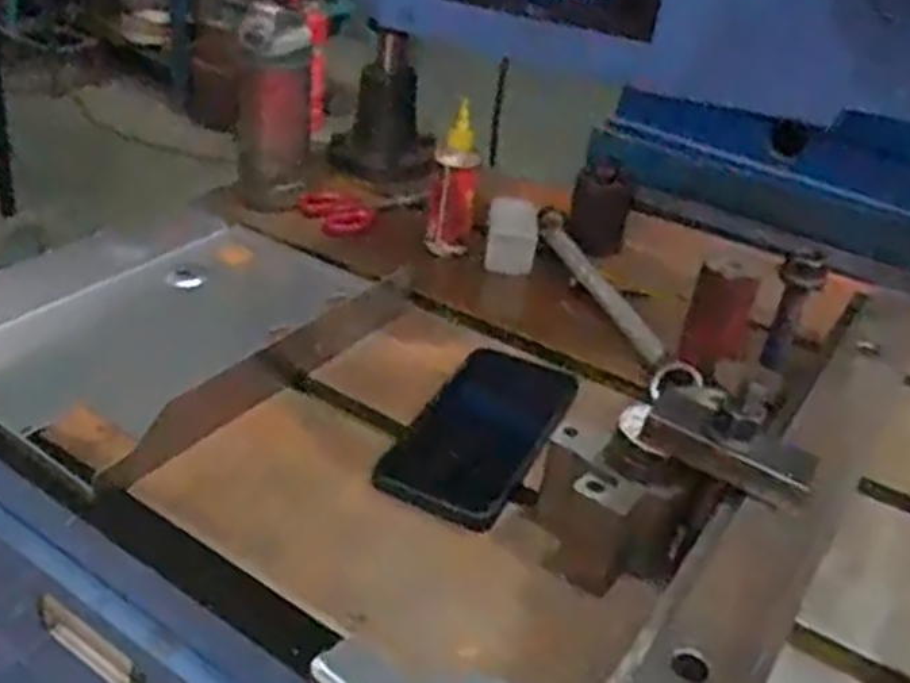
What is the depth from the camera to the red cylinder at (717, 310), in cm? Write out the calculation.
Edge pixels: (735, 258), (704, 378)
Physical span parallel to the image plane ≈ 8.4 cm
Span in pixels = √((735 − 704)² + (378 − 258)²) = 124 px
Focal length ≈ 920 px
Distance from the camera = focal length × physical span ÷ span in pixels = 920 × 8.4 ÷ 124 = 62.3 cm
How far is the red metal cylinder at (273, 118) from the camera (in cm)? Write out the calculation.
Edge pixels: (274, 1), (271, 210)
Physical span parallel to the image plane ≈ 19.9 cm
Span in pixels = √((274 − 271)² + (210 − 1)²) = 209 px
Distance from the camera = focal length × physical span ÷ span in pixels = 920 × 19.9 ÷ 209 = 87.6 cm
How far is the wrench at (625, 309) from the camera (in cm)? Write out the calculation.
Edge pixels: (541, 210), (699, 388)
Physical span parallel to the image plane ≈ 19.1 cm
Span in pixels = √((699 − 541)² + (388 − 210)²) = 238 px
Distance from the camera = focal length × physical span ÷ span in pixels = 920 × 19.1 ÷ 238 = 73.8 cm
